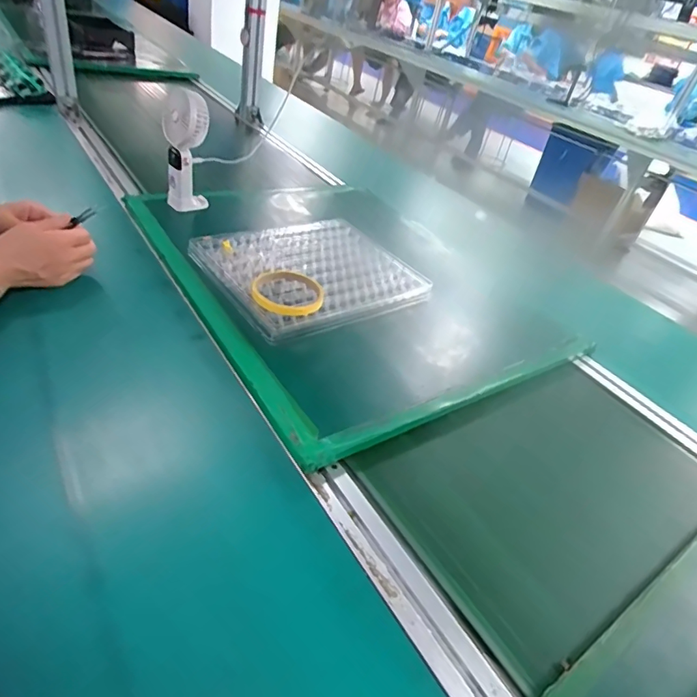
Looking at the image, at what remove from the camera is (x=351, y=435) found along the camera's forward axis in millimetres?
468

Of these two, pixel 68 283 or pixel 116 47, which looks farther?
pixel 116 47

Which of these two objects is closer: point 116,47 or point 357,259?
point 357,259

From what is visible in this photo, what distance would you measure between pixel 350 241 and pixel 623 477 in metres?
0.53

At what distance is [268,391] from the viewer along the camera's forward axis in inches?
19.74

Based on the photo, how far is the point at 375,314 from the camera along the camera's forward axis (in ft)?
2.14

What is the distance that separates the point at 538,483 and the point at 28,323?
65.9 cm

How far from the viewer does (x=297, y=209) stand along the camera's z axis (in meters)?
1.02

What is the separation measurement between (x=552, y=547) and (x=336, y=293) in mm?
434

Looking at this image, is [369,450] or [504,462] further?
[504,462]

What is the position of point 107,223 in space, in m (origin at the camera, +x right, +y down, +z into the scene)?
(-0.345, -0.179, 0.677)

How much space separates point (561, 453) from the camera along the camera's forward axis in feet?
2.05

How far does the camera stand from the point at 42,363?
52.9cm

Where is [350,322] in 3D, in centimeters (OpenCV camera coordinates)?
(0.3, -3.5, 61.8)

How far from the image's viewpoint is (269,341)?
1.839ft

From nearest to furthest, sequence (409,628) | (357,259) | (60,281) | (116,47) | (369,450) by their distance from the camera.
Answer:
(409,628), (369,450), (60,281), (357,259), (116,47)

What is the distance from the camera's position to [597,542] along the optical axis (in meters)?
0.59

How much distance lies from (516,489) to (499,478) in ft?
0.08

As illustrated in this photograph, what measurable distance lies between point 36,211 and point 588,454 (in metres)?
0.81

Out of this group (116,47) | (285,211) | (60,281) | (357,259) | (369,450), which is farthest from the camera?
(116,47)

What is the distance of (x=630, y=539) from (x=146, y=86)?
1966 mm

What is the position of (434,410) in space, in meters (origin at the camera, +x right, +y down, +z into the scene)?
(0.097, 0.070, 0.529)

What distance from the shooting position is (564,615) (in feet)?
1.85
